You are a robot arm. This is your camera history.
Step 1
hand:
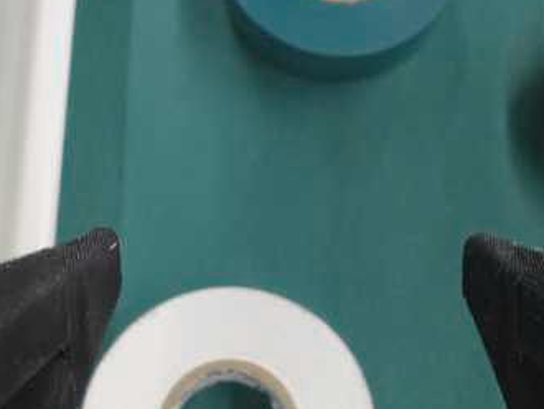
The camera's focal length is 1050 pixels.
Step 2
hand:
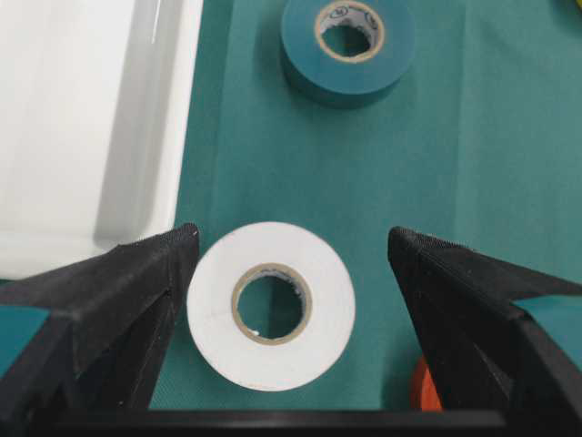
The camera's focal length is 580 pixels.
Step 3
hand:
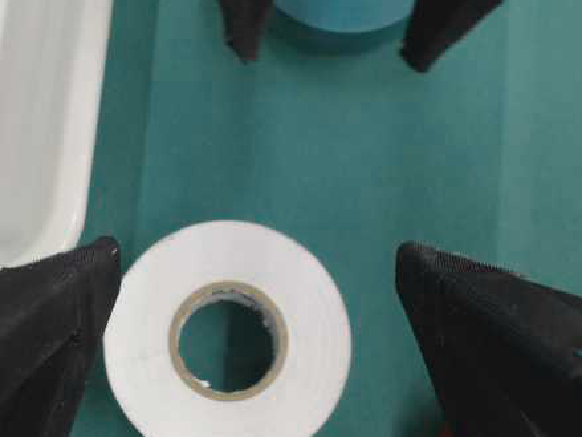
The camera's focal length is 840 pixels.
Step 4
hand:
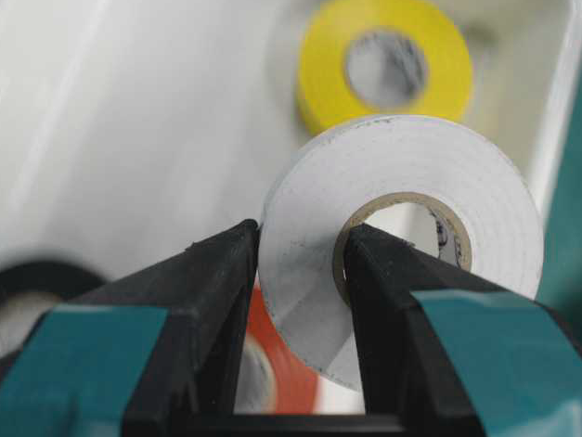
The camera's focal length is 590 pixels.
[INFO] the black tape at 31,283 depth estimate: 22.4 centimeters.
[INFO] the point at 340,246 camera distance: 13.5 centimeters.
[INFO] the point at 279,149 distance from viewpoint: 25.9 centimeters.
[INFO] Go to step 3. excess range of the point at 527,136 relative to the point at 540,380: 20.9 centimeters.
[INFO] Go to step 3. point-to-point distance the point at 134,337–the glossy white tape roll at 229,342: 3.6 centimeters.
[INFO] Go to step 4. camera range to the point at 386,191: 13.3 centimeters.
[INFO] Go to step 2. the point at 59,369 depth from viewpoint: 8.9 centimeters.
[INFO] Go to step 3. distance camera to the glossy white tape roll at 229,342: 27.4 centimeters.
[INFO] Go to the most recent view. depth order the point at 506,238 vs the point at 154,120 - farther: The point at 154,120.
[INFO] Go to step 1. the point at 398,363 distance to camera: 29.6 centimeters.
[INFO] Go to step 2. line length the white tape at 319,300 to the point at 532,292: 16.4 centimeters.
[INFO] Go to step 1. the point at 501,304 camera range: 14.6 centimeters.
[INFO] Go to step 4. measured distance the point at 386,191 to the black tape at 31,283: 15.5 centimeters.
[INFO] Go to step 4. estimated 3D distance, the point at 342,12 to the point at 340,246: 15.6 centimeters.
